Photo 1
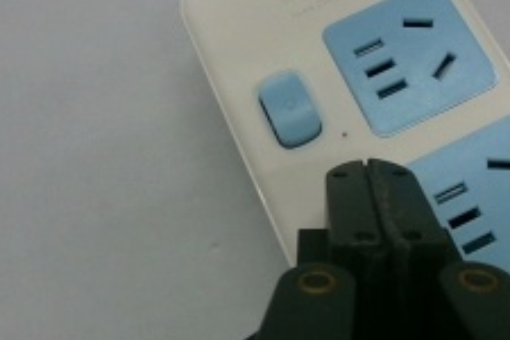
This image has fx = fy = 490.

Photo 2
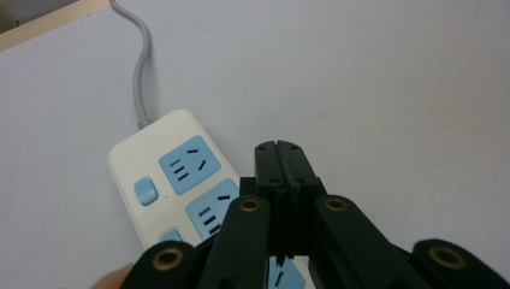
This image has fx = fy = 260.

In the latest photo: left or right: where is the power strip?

left

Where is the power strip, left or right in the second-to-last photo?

right

